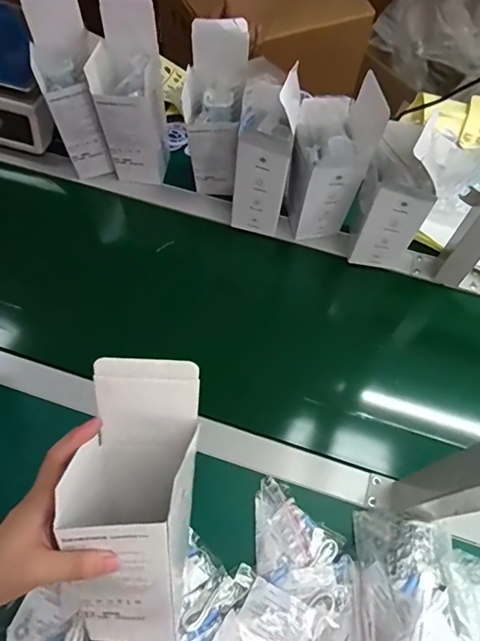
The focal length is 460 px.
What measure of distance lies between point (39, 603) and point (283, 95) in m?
0.621

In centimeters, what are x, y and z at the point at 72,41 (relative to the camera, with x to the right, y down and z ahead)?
(-22.3, -37.2, 62.4)

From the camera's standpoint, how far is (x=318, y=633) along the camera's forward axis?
1.506ft

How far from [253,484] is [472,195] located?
45.1cm

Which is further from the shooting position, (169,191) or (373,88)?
(169,191)

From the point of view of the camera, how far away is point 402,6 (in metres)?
1.402

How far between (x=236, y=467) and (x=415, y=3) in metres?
1.493

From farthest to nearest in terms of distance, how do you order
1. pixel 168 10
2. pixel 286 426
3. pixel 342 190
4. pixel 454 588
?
pixel 286 426, pixel 168 10, pixel 342 190, pixel 454 588

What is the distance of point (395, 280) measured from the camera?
29.23 inches

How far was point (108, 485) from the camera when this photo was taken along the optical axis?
351mm

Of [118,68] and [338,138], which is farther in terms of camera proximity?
[118,68]

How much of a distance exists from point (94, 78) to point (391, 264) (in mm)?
486

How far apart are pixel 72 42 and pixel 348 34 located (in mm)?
664

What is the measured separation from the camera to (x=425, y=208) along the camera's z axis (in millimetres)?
572

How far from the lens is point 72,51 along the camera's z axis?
63.4 cm

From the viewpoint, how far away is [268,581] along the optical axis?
48.9 centimetres

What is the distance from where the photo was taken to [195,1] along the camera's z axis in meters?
1.111

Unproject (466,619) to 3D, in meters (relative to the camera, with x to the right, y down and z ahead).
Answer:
(0.218, 0.287, 0.439)

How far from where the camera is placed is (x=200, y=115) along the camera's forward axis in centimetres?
62.3

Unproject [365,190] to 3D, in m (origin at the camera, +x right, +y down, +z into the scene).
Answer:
(0.183, -0.189, 0.678)

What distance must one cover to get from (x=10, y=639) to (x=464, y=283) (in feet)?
2.374

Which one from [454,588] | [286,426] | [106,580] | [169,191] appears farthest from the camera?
[286,426]

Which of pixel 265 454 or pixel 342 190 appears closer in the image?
pixel 342 190
